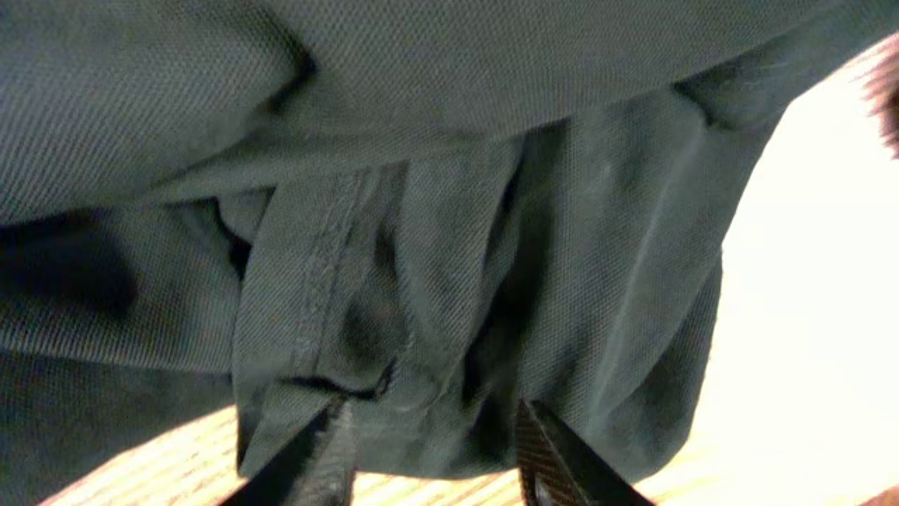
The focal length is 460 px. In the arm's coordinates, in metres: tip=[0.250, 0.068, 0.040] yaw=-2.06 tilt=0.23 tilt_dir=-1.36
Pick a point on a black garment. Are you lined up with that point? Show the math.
Black garment: at (379, 203)
Where the gripper would land: (431, 374)
Error right in the image ≈ -0.010 m
Error up in the image ≈ 0.041 m
Image right, in the arm's axes = (cos(yaw), sin(yaw)) = (cos(-2.06), sin(-2.06)) = (-0.470, -0.883)
Image up, in the arm's axes = (-sin(yaw), cos(yaw)) = (0.883, -0.470)
Move = error right × image right + error up × image up = -0.010 × (-0.470, -0.883) + 0.041 × (0.883, -0.470) = (0.041, -0.010) m
Goal = tip + move = (0.250, 0.068) + (0.041, -0.010) = (0.291, 0.058) m
Distance to move = √(0.041² + (-0.010)²) = 0.042 m
Lined up (within 0.02 m)? 0.042 ≥ 0.02, so no
